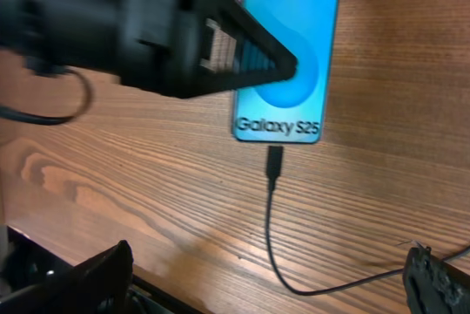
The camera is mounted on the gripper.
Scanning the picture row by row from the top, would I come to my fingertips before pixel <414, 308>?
Yes
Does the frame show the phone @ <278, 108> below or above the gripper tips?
Above
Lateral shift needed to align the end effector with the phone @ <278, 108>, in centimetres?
0.6cm right
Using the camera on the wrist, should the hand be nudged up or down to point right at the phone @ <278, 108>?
Up
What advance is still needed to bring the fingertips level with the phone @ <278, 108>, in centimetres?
11.7cm
